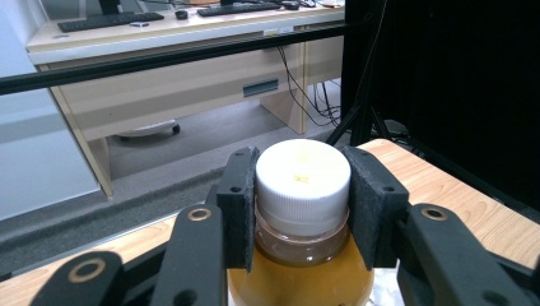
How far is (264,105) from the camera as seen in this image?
7.073 ft

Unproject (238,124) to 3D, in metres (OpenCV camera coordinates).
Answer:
(-0.216, -0.201, 1.975)

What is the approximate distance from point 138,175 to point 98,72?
2.702ft

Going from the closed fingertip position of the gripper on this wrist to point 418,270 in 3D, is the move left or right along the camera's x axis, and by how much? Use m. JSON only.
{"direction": "right", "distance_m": 0.023}

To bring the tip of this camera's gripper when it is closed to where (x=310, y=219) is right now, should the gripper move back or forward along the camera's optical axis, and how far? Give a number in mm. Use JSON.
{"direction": "back", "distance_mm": 39}

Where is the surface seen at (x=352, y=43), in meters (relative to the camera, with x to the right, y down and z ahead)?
(0.403, -0.526, 1.332)

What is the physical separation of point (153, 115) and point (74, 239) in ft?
2.118

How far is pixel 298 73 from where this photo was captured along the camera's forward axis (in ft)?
5.240

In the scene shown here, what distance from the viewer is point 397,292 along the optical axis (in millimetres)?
309

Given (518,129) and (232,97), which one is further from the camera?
(232,97)

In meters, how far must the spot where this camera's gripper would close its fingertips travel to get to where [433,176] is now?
0.515

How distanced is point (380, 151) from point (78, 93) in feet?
3.915

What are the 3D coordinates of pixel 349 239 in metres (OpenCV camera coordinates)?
(0.024, 0.026, 0.082)

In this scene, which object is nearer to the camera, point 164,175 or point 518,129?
point 518,129

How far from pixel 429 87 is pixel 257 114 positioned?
1.160 m

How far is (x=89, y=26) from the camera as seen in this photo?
1239 mm

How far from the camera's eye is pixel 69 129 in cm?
118.0

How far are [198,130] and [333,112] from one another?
939 millimetres

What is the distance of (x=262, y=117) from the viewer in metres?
2.047

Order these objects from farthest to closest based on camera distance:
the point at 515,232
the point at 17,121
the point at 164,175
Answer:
the point at 164,175 > the point at 17,121 > the point at 515,232

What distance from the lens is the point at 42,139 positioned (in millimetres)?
1140

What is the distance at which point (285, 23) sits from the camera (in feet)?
4.491

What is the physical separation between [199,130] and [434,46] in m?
1.457

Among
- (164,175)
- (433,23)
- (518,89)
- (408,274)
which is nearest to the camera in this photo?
(408,274)

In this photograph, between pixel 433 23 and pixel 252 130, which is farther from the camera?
pixel 252 130

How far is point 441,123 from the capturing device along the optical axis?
132.3 centimetres

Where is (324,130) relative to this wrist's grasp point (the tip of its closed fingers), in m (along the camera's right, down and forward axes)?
(0.355, -0.151, 1.721)
